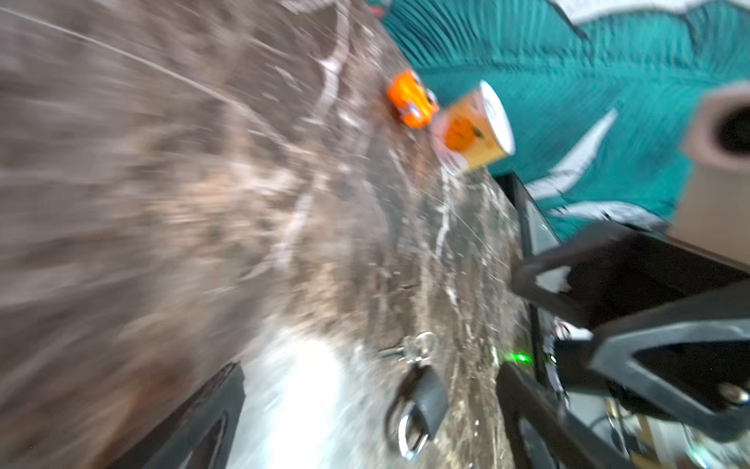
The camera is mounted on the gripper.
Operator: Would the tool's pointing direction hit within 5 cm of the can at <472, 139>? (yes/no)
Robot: no
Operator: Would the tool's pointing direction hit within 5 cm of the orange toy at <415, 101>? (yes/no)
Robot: no
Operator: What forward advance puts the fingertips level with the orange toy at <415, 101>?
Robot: 20.4 cm
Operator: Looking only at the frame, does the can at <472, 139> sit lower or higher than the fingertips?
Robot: higher
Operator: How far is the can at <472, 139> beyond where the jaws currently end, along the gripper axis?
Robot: 21.5 cm
